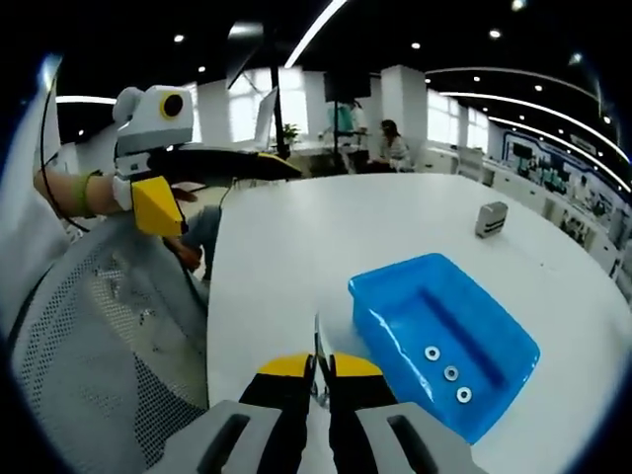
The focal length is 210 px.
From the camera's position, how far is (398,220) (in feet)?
1.331

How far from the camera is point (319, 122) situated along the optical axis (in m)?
3.815

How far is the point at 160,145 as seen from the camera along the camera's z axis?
12.7cm

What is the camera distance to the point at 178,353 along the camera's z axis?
0.152 meters

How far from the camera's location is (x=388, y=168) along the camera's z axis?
2088 millimetres

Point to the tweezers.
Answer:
(318,341)

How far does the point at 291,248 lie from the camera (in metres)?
0.328

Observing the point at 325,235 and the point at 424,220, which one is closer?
the point at 325,235

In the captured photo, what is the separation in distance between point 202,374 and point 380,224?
374 mm

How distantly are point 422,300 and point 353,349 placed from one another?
10.2cm

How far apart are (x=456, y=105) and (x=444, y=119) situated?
824 mm

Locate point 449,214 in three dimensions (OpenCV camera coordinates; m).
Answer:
(0.324, -0.093, 0.437)

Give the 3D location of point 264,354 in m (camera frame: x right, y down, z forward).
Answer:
(-0.051, 0.095, 0.175)

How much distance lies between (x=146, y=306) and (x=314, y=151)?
2080 millimetres

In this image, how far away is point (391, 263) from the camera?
11.28 inches

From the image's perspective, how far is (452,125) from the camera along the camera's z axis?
402.4cm

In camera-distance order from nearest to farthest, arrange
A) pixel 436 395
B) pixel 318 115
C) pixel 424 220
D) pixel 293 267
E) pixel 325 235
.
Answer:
pixel 436 395 → pixel 293 267 → pixel 325 235 → pixel 424 220 → pixel 318 115

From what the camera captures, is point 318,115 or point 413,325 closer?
point 413,325
